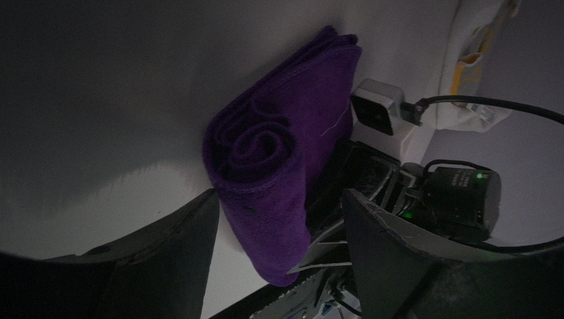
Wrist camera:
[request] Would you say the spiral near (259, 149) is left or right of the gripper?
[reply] Left.
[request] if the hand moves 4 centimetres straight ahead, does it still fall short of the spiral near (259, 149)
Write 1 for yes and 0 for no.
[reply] 0
